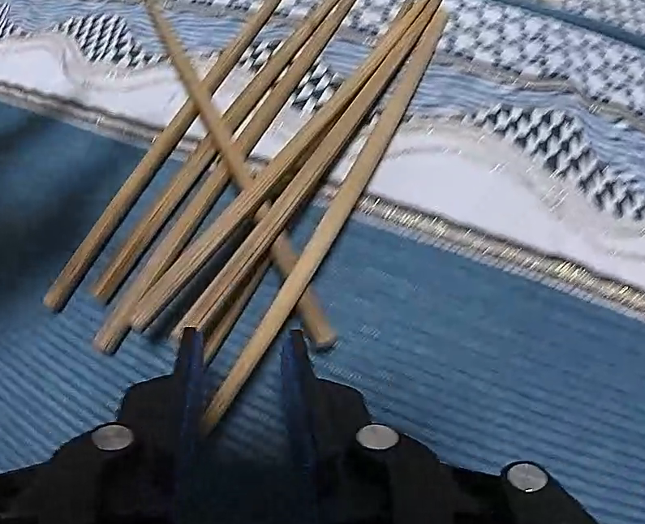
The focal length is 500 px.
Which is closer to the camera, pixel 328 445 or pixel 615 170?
pixel 328 445

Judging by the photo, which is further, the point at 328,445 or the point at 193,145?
the point at 193,145

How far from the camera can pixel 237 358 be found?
0.511 feet

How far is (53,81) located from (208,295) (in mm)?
171

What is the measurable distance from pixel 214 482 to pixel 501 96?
198 millimetres

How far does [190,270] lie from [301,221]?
45 millimetres

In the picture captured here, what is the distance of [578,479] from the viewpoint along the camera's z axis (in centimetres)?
13.3

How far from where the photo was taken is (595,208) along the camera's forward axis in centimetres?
18.1

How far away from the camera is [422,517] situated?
6.5 cm

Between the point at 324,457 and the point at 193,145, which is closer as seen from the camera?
the point at 324,457

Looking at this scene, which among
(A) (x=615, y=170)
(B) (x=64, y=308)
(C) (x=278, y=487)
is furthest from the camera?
(A) (x=615, y=170)

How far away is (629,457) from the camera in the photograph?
134mm

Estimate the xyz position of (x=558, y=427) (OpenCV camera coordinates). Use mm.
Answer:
(77, 53, 142)

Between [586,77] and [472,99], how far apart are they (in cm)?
7.2

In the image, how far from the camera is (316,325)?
0.157 metres

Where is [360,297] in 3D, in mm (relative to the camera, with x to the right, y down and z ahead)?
(13, 12, 167)

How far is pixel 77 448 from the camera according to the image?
0.072 metres

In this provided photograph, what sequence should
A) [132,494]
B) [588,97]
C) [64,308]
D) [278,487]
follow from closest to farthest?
[132,494]
[278,487]
[64,308]
[588,97]

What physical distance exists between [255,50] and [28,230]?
0.140 metres

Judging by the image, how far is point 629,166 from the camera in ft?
0.627

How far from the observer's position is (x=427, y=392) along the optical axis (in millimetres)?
150

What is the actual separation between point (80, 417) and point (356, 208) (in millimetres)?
122

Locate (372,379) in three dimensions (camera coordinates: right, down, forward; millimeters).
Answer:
(16, 36, 153)
